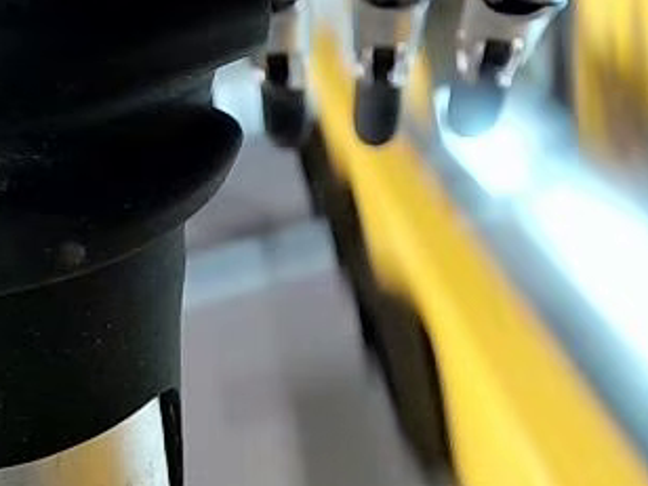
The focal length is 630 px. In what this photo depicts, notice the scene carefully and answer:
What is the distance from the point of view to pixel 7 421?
6.0 cm

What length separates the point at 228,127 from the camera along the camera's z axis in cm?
7.8

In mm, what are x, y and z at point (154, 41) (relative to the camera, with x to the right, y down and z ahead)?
(-14, -16, 51)

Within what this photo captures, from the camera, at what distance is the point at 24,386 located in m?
0.059

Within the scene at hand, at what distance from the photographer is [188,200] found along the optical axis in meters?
0.060

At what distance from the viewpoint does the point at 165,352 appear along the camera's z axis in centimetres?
8.7

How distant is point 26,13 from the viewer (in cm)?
4.4

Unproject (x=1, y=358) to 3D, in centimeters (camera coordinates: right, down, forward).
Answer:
(-2.9, 1.0, 5.7)

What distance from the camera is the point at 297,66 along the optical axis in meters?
0.156

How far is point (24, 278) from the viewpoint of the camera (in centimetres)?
5.0

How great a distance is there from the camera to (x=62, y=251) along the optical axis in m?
0.050
